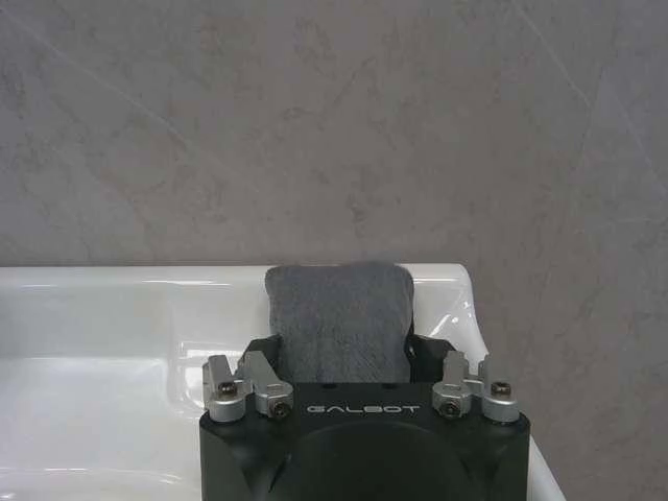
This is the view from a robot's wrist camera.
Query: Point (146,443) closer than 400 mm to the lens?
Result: Yes
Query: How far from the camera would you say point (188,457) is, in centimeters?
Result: 25.1 cm
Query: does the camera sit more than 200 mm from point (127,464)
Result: Yes
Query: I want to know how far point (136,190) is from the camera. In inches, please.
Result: 11.0 in
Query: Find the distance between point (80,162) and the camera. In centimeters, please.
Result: 26.6 cm
